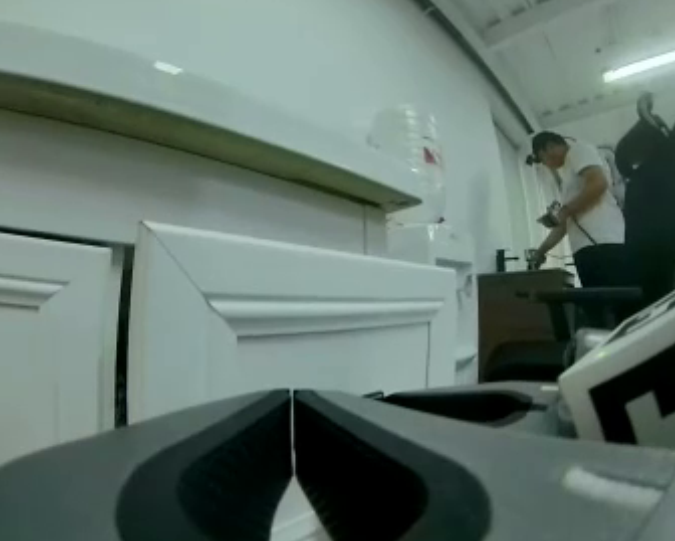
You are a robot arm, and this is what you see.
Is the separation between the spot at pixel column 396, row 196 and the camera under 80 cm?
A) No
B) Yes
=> B)
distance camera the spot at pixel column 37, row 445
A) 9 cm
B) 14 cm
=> B)
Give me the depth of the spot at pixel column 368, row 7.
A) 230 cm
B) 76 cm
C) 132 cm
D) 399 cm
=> C)
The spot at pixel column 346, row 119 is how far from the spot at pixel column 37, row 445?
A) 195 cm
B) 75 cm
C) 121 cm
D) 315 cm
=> C)
